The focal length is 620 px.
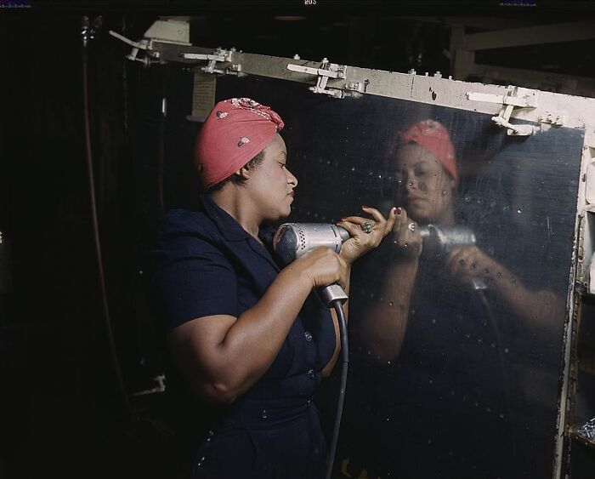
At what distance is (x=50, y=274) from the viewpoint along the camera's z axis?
3.79 meters

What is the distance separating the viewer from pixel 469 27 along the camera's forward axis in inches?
130

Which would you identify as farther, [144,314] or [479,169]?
[144,314]

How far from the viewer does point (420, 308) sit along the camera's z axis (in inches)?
69.2

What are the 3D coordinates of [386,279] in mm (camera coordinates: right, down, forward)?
(263, 118, 1849)

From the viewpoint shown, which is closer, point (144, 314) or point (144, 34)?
point (144, 34)

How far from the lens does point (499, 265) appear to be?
1.55 meters

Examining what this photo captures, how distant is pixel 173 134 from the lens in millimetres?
2695

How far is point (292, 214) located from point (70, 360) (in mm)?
2303

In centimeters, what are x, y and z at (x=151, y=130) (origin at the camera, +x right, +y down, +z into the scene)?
(-67, -50, 287)

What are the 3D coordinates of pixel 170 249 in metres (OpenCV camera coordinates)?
(-0.34, 0.03, 1.67)

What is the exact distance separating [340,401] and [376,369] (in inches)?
9.4

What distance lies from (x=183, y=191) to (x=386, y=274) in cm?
116

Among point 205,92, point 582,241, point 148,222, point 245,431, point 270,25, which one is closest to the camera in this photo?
point 582,241

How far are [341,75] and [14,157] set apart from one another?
8.18 ft

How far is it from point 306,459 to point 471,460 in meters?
0.48

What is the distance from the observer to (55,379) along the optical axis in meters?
3.70

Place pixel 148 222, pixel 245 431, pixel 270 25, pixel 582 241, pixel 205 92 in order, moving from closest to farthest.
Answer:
pixel 582 241 < pixel 245 431 < pixel 205 92 < pixel 148 222 < pixel 270 25

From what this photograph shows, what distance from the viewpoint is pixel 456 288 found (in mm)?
1655

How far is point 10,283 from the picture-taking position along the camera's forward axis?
3.63 m

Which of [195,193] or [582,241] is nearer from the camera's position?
[582,241]

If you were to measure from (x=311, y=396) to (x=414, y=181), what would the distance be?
0.69 metres

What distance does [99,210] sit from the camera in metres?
3.58
